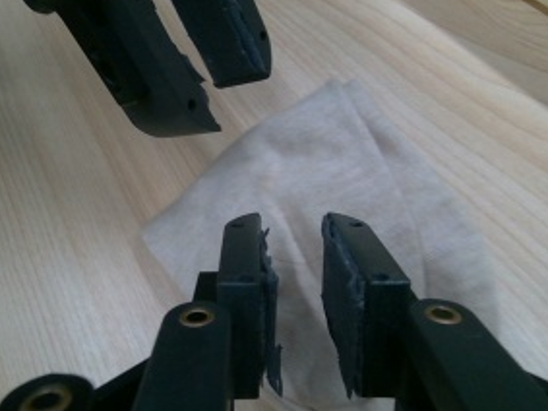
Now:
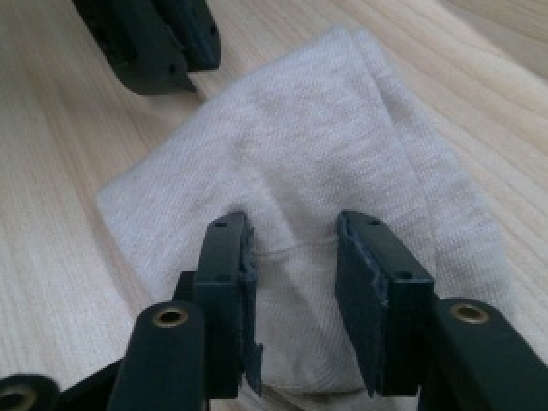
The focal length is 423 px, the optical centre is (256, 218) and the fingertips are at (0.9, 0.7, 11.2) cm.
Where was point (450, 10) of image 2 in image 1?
[463, 46]
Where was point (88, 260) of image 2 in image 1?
[153, 282]
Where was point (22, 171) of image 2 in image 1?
[87, 202]
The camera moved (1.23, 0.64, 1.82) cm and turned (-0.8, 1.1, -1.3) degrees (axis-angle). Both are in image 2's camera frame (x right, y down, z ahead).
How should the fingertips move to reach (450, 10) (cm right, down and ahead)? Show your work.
Match in image 1: (463, 46)
Lens distortion: small
With the camera's turn undone = (463, 46) rotated by (0.8, -1.1, 1.3) degrees = (458, 45)
Shift in y = 45 - 10 = 35 px
Pixels from centre = 45 - 218 = -173 px
Depth = (focal length * move down - pixels from centre * move ahead) / shift = (423 * 0.64 - (-173) * 1.82) / 35 = (270.72 - (-314.86)) / 35 = 585.58 / 35 = 16.7 cm
Right of the camera = (x - centre x) * depth / focal length = (450 - 256) * 16.7 / 423 = 7.7 cm
Down from the camera = (y - centre y) * depth / focal length = (10 - 218) * 16.7 / 423 = -8.2 cm
Offset = (right, down, depth) - fingertips = (7.7, -8.2, 16.7) - (0.9, 0.7, 11.2) = (6.8, -8.9, 5.5) cm
Between the fingers? no
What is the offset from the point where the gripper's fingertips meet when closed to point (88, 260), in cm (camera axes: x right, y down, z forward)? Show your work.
Match in image 1: (153, 282)
Lens distortion: small
With the camera's turn undone = (153, 282) rotated by (0.8, -1.1, 1.3) degrees = (143, 274)
Shift in x = 143 - 88 = 55 px
Pixels from centre = 143 - 256 = -113 px
Depth = (focal length * move right - pixels from centre * move ahead) / shift = (423 * 1.23 - (-113) * 1.82) / 55 = (520.29 - (-205.66)) / 55 = 725.95 / 55 = 13.2 cm
Right of the camera = (x - centre x) * depth / focal length = (88 - 256) * 13.2 / 423 = -5.2 cm
Down from the camera = (y - centre y) * depth / focal length = (260 - 218) * 13.2 / 423 = 1.3 cm
Offset = (right, down, depth) - fingertips = (-5.2, 1.3, 13.2) - (0.9, 0.7, 11.2) = (-6.1, 0.6, 2.0) cm
Between the fingers? no
